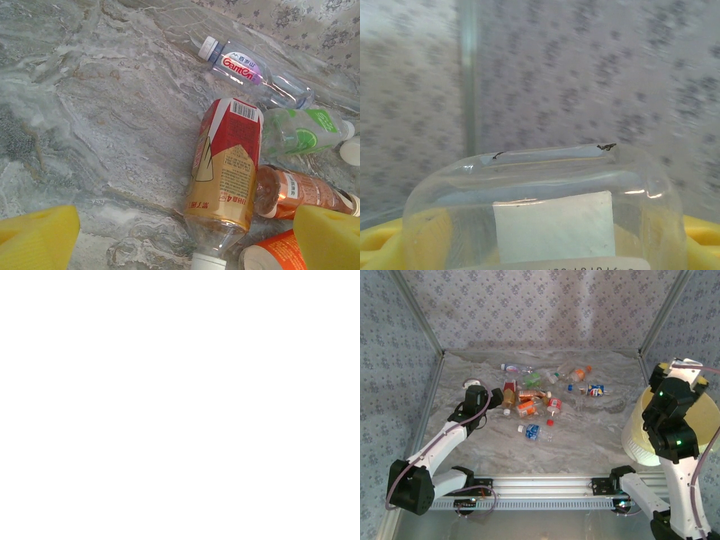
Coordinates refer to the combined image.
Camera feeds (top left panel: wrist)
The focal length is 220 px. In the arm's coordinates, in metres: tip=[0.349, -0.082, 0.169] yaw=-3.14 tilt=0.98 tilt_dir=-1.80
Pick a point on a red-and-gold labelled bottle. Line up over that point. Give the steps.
Red-and-gold labelled bottle: at (225, 168)
Where the gripper would land: (136, 239)
Gap right in the image: about 0.069 m
Gap up in the image: about 0.060 m
Image right, in the arm's axes = (cos(yaw), sin(yaw)) = (cos(-3.14), sin(-3.14)) = (-1.000, -0.002)
Image up, in the arm's axes = (-sin(yaw), cos(yaw)) = (0.002, -1.000)
Move = gap right * image right + gap up * image up = 0.069 * (-1.000, -0.002) + 0.060 * (0.002, -1.000) = (-0.069, -0.060) m
Target = tip + move = (0.349, -0.082) + (-0.069, -0.060) = (0.280, -0.142) m
Distance to move = sqrt((-0.069)^2 + (-0.060)^2) = 0.091 m
Lined up before the move (within 0.02 m)? 0.091 >= 0.02, so no
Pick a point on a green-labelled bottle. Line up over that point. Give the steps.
Green-labelled bottle: at (304, 130)
Where the gripper would land: (136, 239)
Gap right in the image: about 0.187 m
Gap up in the image: about 0.124 m
Image right, in the arm's axes = (cos(yaw), sin(yaw)) = (cos(-3.14), sin(-3.14)) = (-1.000, -0.002)
Image up, in the arm's axes = (-sin(yaw), cos(yaw)) = (0.002, -1.000)
Move = gap right * image right + gap up * image up = 0.187 * (-1.000, -0.002) + 0.124 * (0.002, -1.000) = (-0.187, -0.124) m
Target = tip + move = (0.349, -0.082) + (-0.187, -0.124) = (0.162, -0.206) m
Distance to move = sqrt((-0.187)^2 + (-0.124)^2) = 0.224 m
Lined up before the move (within 0.02 m)? 0.224 >= 0.02, so no
